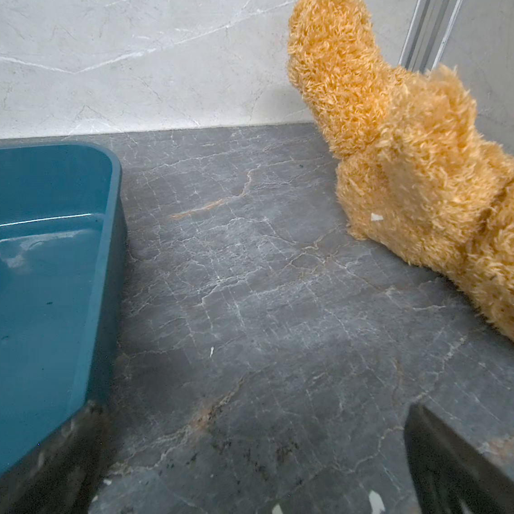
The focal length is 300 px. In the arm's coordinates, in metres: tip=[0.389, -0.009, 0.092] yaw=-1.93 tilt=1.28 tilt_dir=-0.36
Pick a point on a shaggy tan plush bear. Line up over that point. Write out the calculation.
Shaggy tan plush bear: pixel (497, 231)
Going straight down, the gripper lands at: (255, 481)
Offset right in the image: about 0.136 m
Offset up in the image: about 0.098 m
Image right, in the arm's axes = (cos(yaw), sin(yaw)) = (cos(-1.93), sin(-1.93)) = (-0.352, -0.936)
Image up, in the arm's axes = (-sin(yaw), cos(yaw)) = (0.936, -0.352)
Move = offset right * image right + offset up * image up = 0.136 * (-0.352, -0.936) + 0.098 * (0.936, -0.352) = (0.044, -0.162) m
Target = tip + move = (0.389, -0.009) + (0.044, -0.162) = (0.433, -0.171) m
Length of the move = sqrt(0.044^2 + (-0.162)^2) = 0.168 m
Lined up before moving (within 0.02 m)? 0.168 >= 0.02, so no
